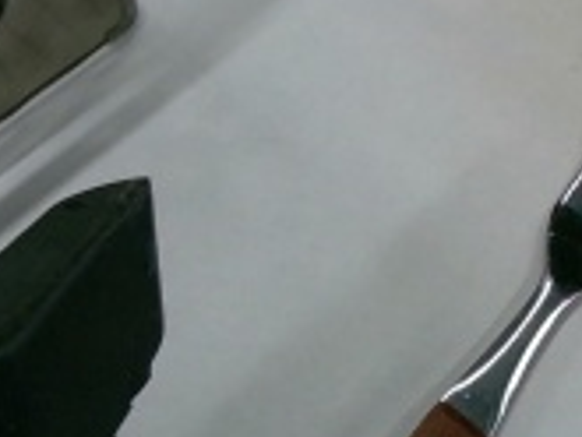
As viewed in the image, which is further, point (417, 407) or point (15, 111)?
point (15, 111)

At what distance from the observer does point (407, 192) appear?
189mm

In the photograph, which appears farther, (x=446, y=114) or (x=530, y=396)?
(x=446, y=114)

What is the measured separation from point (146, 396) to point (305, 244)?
4.8cm

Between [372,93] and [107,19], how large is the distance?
0.236 ft

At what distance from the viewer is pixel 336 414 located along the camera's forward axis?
167 mm

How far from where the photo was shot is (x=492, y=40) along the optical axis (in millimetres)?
208

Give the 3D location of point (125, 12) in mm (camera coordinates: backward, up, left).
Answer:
(-208, 56, 44)

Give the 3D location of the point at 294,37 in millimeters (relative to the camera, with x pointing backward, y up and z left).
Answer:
(-211, 51, -2)

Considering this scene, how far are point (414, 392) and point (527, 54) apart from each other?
0.099m

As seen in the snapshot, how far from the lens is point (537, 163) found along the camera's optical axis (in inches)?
7.48

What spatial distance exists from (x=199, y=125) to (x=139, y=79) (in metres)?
0.022

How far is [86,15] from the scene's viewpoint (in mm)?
197

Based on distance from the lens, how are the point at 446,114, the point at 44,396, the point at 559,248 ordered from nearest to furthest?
the point at 44,396 < the point at 559,248 < the point at 446,114

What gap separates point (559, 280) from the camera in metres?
0.175

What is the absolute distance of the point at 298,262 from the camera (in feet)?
0.599

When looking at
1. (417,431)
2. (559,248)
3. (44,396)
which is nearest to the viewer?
(44,396)

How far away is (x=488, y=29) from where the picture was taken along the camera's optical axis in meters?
0.209

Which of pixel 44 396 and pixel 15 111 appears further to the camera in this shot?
pixel 15 111

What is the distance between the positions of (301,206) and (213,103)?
0.038 metres

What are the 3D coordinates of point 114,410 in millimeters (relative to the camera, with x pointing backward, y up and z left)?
(-89, -21, 19)

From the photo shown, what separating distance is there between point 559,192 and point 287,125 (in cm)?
7.1

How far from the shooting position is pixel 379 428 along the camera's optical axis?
16.5 cm
